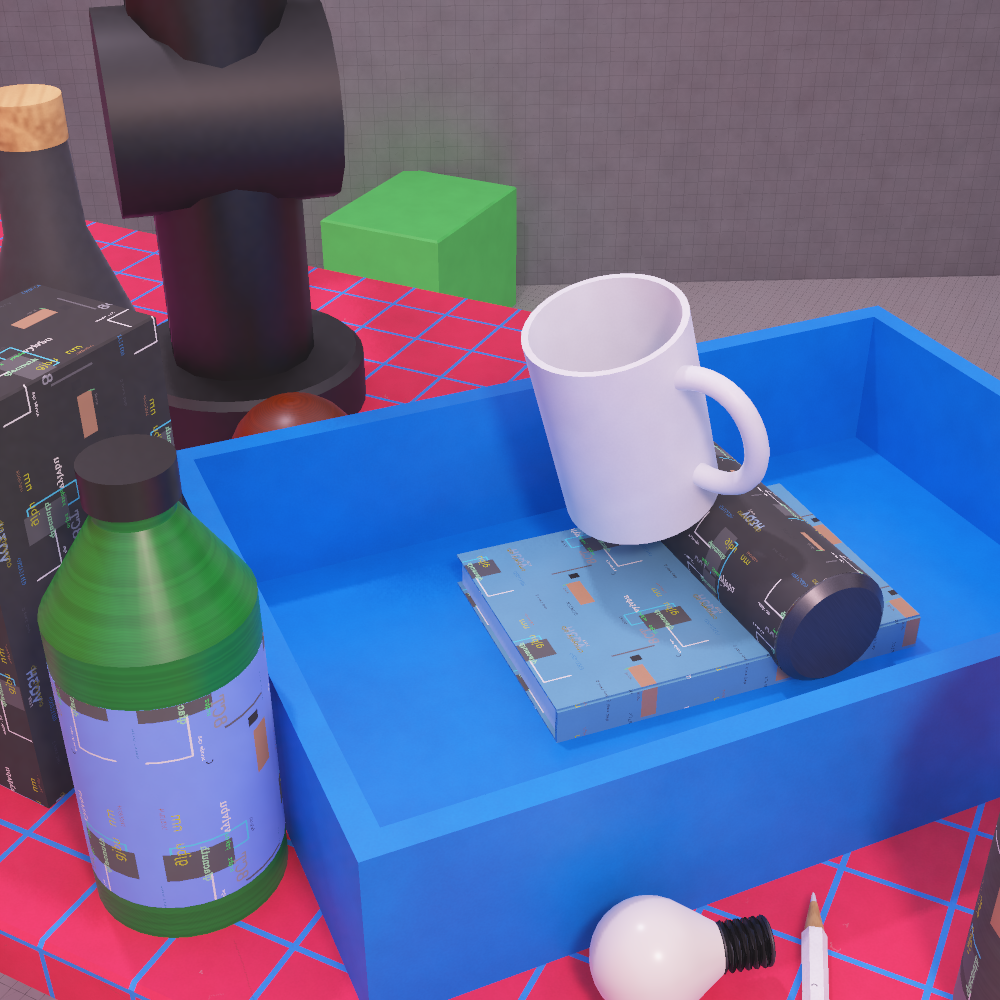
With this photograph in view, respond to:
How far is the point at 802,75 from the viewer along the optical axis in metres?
2.901

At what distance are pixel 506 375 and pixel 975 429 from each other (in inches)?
11.04

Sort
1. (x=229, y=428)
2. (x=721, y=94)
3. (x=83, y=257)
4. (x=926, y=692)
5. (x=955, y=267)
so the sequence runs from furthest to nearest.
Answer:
1. (x=955, y=267)
2. (x=721, y=94)
3. (x=229, y=428)
4. (x=83, y=257)
5. (x=926, y=692)

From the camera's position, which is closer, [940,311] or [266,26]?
[266,26]

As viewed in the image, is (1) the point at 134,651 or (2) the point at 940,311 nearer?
(1) the point at 134,651

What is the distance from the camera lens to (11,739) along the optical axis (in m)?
0.520

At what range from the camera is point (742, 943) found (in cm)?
44.6

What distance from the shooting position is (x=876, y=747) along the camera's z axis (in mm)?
487

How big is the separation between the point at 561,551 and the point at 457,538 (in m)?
0.063

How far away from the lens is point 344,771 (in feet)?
1.447

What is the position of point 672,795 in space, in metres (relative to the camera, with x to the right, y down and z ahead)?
(0.056, 0.096, 0.453)

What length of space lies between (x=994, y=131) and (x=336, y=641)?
2760 mm

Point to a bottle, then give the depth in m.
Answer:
(164, 701), 0.425 m

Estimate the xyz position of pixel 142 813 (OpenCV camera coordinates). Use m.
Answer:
(-0.115, 0.101, 0.448)

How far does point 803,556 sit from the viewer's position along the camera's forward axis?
22.68 inches

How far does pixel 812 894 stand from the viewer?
0.489m

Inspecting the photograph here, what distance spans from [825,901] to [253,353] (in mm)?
418

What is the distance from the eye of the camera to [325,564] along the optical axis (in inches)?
26.05

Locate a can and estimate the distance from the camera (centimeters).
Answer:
(782, 580), 57.2 centimeters
